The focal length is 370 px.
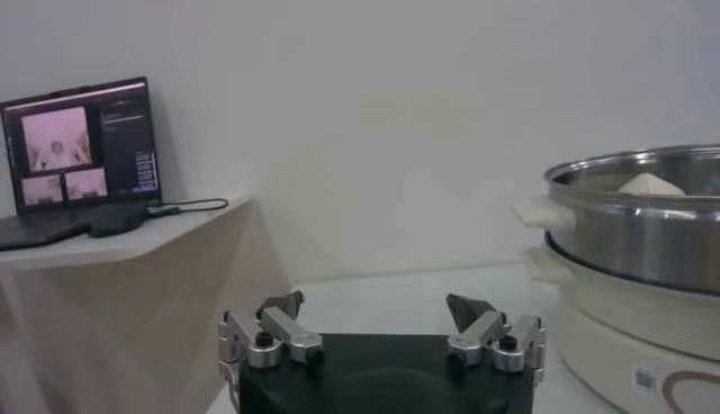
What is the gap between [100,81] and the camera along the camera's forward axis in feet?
2.565

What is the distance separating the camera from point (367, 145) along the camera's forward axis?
724 mm

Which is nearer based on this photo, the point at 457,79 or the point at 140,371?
the point at 457,79

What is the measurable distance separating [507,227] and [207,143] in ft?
2.077

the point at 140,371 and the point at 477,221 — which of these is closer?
the point at 477,221

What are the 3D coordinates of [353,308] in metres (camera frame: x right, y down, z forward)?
(-0.014, 0.175, 0.648)

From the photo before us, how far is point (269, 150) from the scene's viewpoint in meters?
0.756

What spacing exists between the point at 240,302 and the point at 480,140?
0.625 metres

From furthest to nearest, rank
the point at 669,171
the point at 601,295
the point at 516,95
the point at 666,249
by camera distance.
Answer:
the point at 516,95 → the point at 669,171 → the point at 601,295 → the point at 666,249

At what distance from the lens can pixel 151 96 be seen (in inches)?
30.35

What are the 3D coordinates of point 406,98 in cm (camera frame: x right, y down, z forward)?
(8.5, -20.7, 69.6)

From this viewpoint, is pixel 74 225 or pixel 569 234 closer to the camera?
pixel 569 234

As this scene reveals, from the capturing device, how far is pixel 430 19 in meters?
0.664

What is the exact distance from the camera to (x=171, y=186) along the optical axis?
2.641 ft

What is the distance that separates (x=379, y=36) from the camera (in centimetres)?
68.2

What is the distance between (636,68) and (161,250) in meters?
1.011

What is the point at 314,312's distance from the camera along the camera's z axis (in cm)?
65.8

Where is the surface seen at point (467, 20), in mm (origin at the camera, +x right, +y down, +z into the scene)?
(188, -334, 655)

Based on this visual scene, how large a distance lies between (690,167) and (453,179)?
34.6 centimetres

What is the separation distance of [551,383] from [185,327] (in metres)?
0.799

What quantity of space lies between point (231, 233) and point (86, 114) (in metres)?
0.383

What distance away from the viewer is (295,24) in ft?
2.295

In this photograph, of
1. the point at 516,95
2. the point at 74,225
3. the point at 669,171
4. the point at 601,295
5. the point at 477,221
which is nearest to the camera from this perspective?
the point at 601,295
